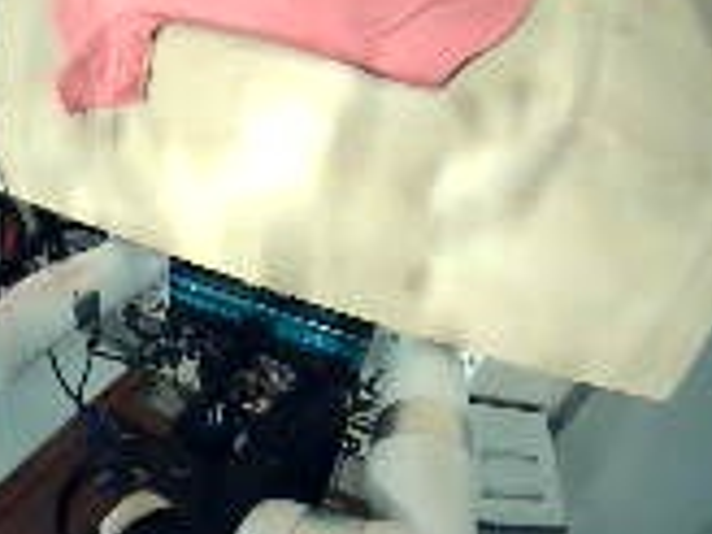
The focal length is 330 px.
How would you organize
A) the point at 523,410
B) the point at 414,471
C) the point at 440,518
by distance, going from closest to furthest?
1. the point at 440,518
2. the point at 414,471
3. the point at 523,410

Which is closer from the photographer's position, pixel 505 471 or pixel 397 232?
pixel 397 232

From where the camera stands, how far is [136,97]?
0.984ft

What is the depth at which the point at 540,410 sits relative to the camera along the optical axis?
1242 mm

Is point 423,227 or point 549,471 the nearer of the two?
point 423,227

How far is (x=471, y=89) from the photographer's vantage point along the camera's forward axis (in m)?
0.26

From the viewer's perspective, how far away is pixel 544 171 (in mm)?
272

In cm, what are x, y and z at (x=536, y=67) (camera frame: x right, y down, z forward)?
(16.1, -16.3, 23.7)

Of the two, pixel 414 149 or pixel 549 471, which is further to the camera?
pixel 549 471

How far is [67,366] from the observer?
1281 mm

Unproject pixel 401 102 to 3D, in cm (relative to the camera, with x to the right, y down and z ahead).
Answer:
(4.4, -14.3, 27.0)

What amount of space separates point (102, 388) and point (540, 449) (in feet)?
6.71

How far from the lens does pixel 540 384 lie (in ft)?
3.96

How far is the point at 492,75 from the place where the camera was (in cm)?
24.8

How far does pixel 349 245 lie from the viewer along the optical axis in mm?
335

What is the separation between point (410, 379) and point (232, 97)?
1.106 feet

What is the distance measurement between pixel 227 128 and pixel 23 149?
18.02 inches

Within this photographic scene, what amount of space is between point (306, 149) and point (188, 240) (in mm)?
194

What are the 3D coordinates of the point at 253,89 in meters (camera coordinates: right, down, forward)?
(-0.094, -0.176, 0.284)

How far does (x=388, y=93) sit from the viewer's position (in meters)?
0.27

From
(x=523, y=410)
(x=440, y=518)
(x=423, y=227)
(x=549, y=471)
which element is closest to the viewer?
(x=440, y=518)

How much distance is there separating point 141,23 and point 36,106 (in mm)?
275

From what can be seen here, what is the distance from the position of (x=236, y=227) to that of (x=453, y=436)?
11.87 inches
